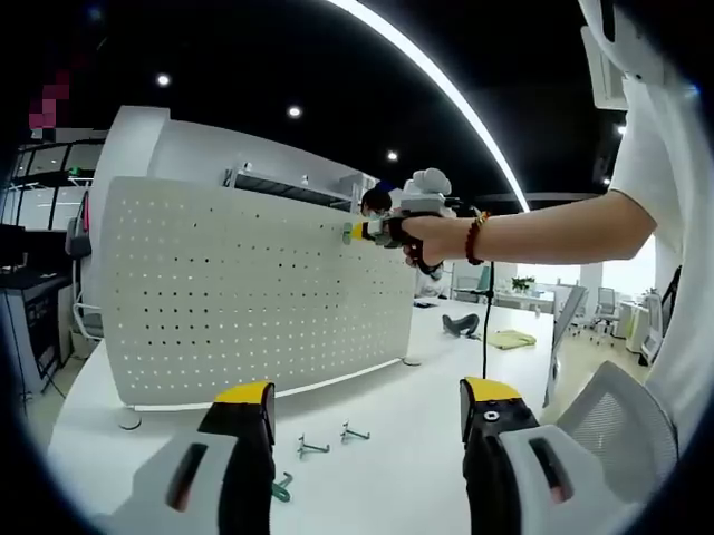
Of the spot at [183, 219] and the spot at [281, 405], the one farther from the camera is the spot at [281, 405].
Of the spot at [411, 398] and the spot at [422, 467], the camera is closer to the spot at [422, 467].
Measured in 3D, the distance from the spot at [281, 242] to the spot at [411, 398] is 398 mm.
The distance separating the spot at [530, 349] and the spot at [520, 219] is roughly 759 mm.
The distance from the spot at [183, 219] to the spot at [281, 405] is 357 mm.
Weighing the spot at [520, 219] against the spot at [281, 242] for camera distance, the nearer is the spot at [520, 219].
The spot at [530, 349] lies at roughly 708 mm from the camera.
